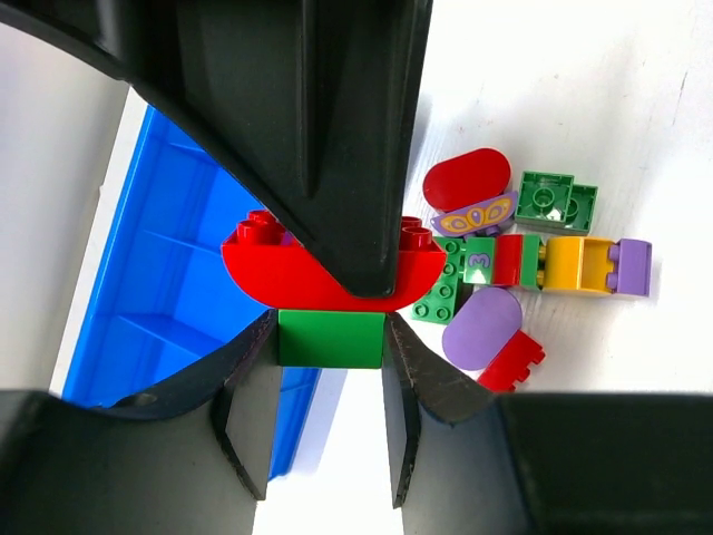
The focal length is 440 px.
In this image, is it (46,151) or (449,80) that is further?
(46,151)

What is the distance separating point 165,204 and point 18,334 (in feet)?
0.841

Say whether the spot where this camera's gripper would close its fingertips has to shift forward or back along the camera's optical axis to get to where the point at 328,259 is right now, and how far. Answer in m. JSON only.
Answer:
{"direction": "back", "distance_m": 0.036}

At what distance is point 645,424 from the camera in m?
0.033

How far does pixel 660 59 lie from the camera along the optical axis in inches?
11.95

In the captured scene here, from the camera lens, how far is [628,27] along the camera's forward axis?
1.028ft

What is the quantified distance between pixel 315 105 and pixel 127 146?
1.620 feet

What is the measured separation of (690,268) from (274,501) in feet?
1.209

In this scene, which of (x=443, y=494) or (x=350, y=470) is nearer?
(x=443, y=494)

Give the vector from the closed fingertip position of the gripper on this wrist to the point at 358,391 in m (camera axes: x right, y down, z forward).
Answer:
(0.014, 0.083, 0.215)

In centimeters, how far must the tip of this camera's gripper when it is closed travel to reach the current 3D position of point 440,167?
21.3

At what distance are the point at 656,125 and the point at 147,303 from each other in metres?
0.448

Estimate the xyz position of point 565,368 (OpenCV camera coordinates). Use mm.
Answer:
(153, 68, 306)

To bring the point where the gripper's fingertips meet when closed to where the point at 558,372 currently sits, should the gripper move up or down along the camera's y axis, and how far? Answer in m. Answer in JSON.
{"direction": "down", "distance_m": 0.055}

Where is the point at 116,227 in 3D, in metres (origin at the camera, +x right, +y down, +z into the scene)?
(-0.200, -0.038, 0.376)

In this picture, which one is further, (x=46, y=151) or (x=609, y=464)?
(x=46, y=151)

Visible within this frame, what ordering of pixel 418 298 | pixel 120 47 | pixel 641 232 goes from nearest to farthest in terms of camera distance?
pixel 120 47 → pixel 418 298 → pixel 641 232

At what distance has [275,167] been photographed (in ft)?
0.334

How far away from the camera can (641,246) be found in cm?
24.6

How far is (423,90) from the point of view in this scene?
14.58 inches

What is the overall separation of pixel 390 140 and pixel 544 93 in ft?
0.959

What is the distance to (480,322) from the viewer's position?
0.993ft

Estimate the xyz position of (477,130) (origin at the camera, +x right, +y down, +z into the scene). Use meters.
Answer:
(0.103, -0.113, 0.349)

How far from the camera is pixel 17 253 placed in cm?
47.1

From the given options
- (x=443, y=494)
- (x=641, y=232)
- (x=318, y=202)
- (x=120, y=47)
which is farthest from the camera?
(x=641, y=232)

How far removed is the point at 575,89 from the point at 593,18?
5.5 cm

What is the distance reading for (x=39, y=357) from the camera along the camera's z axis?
0.519m
